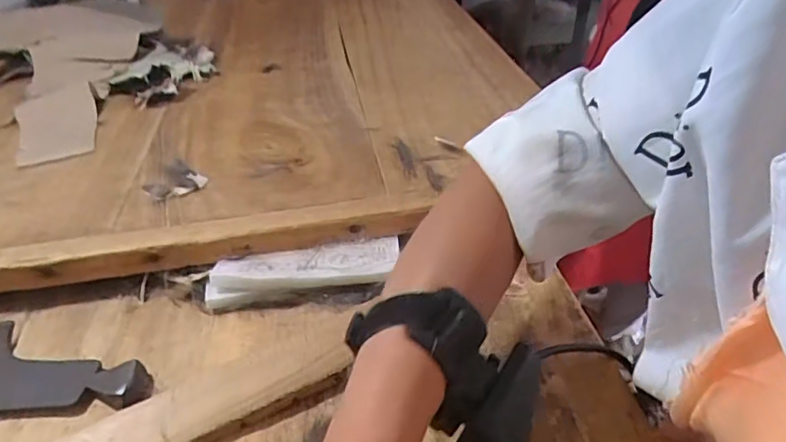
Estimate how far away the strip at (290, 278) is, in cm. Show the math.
Edge pixels: (206, 289), (398, 255)
True size: about 15.6 cm
Size in the image = sqrt((398 - 206)^2 + (289 - 255)^2) = 195 px
Focal length: about 550 px
Distance from the camera = focal length * true size / size in the image = 550 * 15.6 / 195 = 44.0 cm
